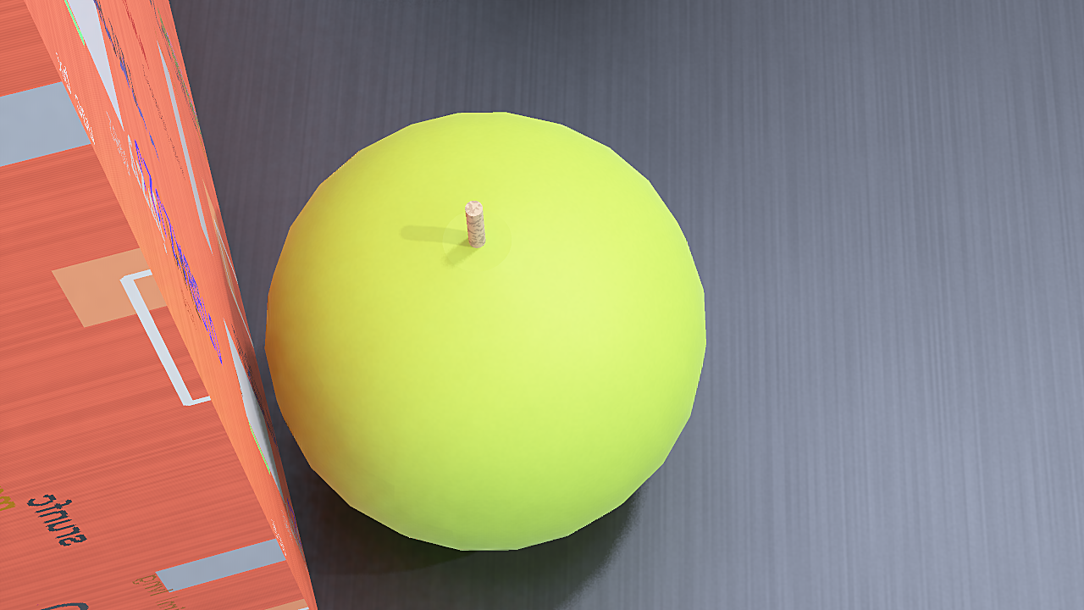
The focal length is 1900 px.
Is the spot at (630, 341) less than 0.15 m out from the lens? Return a boolean. -> false
For the spot at (745, 341) and the spot at (73, 557), whose distance to the camera is larger? -> In this photo, of the spot at (745, 341) and the spot at (73, 557), the more distant one is the spot at (745, 341).
Find the distance between the spot at (851, 585) and the camera. In metres, please. -> The estimated depth of the spot at (851, 585) from the camera is 0.324 m.
How far off is the spot at (851, 585) from the spot at (437, 357) in metres? -> A straight line from the spot at (437, 357) to the spot at (851, 585) would be 0.093 m long.
Taking 0.1 m as the threshold, is the spot at (502, 340) beyond it from the camera? Return a boolean. -> true
I'd like the distance from the camera to the spot at (437, 357). In metres, please. -> From where the picture was taken, the spot at (437, 357) is about 0.275 m away.
I'd like the distance from the camera to the spot at (539, 176). In metres, please. -> Seen from the camera, the spot at (539, 176) lies at a depth of 0.285 m.
